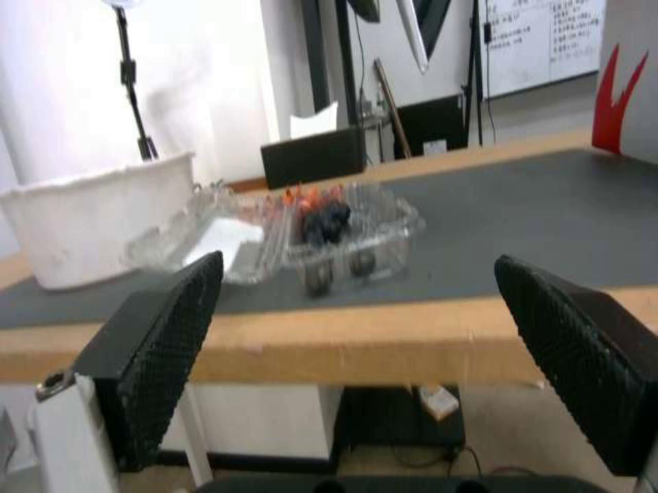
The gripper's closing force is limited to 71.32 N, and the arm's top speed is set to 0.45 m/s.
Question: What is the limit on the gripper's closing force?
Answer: The gripper's closing force is limited to 71.32 N.

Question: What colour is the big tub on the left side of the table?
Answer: The big tub is white.

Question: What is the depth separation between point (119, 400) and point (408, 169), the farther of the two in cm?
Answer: around 56.1 cm

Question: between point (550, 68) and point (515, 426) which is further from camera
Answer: point (550, 68)

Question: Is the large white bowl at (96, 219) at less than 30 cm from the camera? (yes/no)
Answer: no

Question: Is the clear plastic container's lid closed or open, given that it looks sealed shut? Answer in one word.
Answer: Open

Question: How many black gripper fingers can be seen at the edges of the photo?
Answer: Two fingers

